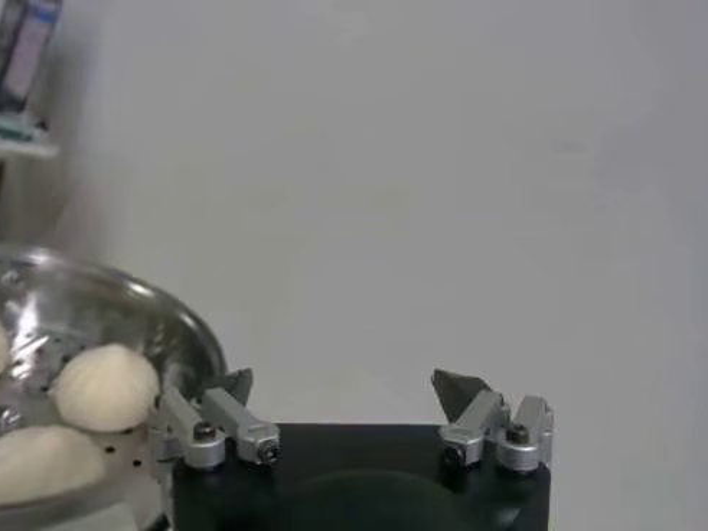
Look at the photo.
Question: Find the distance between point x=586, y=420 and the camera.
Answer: The camera sees point x=586, y=420 at a depth of 35.8 centimeters.

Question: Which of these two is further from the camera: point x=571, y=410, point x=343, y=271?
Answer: Of point x=571, y=410 and point x=343, y=271, the more distant from the viewpoint is point x=343, y=271.

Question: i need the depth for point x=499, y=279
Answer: In this image, the depth of point x=499, y=279 is roughly 40.5 centimeters.

